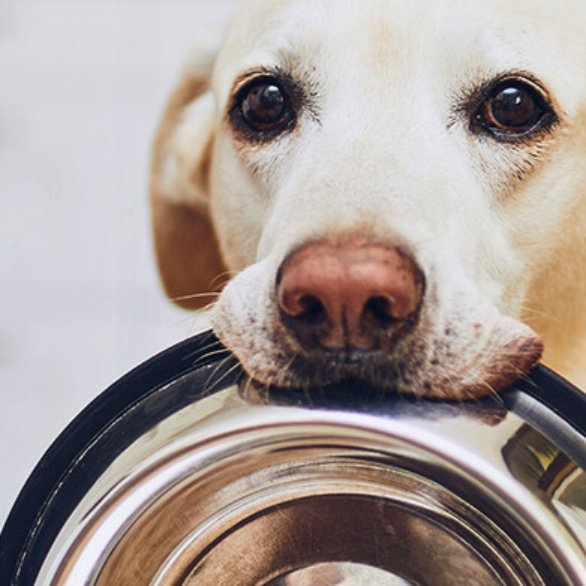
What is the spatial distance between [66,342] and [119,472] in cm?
170

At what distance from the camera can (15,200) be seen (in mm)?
2078

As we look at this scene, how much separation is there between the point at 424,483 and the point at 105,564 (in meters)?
0.11

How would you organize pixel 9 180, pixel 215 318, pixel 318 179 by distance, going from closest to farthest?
1. pixel 215 318
2. pixel 318 179
3. pixel 9 180

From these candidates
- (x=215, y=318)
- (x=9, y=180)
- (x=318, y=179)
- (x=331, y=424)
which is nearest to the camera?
(x=331, y=424)

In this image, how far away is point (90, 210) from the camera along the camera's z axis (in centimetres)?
208

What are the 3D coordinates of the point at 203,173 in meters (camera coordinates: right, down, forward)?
(-0.06, -0.08, 0.80)

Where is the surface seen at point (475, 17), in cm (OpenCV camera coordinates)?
(9, -14, 63)

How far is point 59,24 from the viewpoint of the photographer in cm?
206

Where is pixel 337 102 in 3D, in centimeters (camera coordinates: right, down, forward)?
(2, -10, 64)

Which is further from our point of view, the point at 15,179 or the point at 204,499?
the point at 15,179

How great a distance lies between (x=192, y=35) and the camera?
2.07 meters

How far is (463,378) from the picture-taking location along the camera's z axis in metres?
0.44

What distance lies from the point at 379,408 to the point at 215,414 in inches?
2.1

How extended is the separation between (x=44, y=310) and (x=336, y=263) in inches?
65.7

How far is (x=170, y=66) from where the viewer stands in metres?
2.09

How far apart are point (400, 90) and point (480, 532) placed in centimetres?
27

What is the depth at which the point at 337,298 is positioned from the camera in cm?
46

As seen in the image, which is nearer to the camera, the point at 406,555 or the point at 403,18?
the point at 406,555

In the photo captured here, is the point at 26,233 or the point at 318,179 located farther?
the point at 26,233

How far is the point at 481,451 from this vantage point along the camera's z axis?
39 cm

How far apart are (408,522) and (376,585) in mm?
26

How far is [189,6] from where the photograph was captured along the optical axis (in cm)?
207
